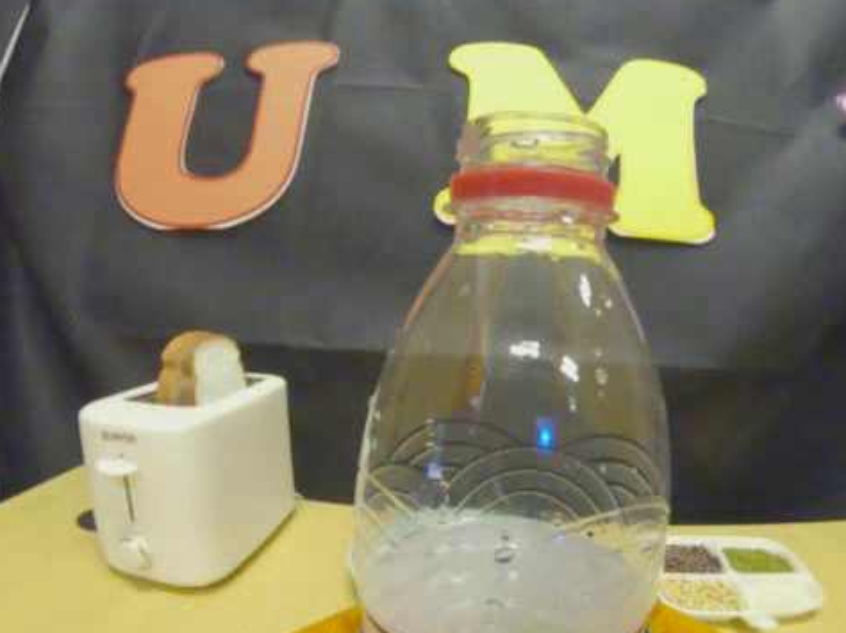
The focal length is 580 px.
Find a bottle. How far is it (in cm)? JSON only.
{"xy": [516, 441], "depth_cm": 8.8}
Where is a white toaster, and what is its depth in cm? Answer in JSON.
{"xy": [182, 462], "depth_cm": 37.4}
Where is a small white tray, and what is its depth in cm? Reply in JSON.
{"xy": [777, 592], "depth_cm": 43.6}
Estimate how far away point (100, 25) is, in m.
0.56
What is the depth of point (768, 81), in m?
0.66
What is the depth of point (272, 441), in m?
0.51
